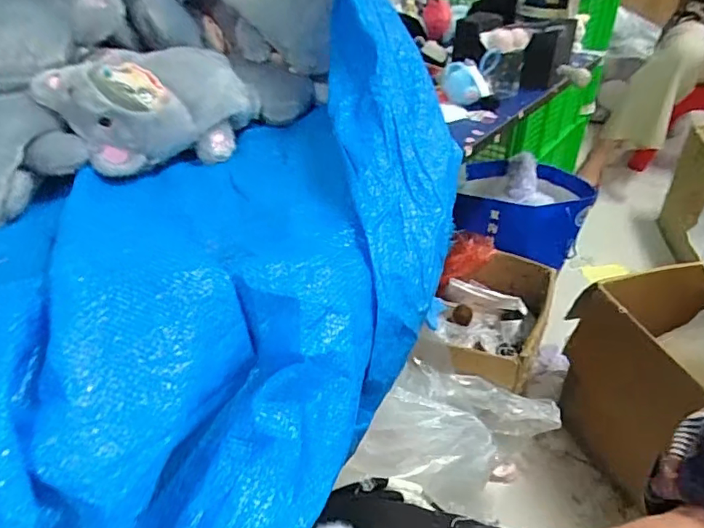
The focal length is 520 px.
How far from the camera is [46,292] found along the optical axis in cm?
28.0

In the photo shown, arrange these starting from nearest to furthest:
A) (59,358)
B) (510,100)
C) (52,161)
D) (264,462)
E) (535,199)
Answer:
1. (59,358)
2. (264,462)
3. (52,161)
4. (510,100)
5. (535,199)

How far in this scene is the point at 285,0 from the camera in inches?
21.85

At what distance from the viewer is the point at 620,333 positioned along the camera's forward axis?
0.934 metres

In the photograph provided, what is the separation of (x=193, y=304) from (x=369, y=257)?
0.129 m

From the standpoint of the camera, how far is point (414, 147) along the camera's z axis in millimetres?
464

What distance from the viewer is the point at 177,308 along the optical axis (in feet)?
0.954

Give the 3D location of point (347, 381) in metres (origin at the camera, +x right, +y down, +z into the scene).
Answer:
(-0.003, 0.069, 0.306)

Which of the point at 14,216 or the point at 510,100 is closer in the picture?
the point at 14,216

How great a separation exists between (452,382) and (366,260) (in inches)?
14.14

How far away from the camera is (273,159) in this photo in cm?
50.4

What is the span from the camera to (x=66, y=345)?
10.24 inches

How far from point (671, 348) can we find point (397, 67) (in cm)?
53.3

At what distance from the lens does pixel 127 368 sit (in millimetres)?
265

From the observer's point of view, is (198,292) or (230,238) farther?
(230,238)

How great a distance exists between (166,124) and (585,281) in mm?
1142

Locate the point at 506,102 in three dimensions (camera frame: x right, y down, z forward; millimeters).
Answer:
(203, -212, 686)

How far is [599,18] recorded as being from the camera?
1.294 metres

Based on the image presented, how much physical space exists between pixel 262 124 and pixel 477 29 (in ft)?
1.367

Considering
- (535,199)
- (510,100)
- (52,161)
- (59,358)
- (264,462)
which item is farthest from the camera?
(535,199)

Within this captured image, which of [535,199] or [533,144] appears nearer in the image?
[535,199]

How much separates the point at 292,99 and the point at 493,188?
1.960ft

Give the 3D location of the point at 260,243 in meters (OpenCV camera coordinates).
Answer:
(-0.064, -0.015, 0.366)
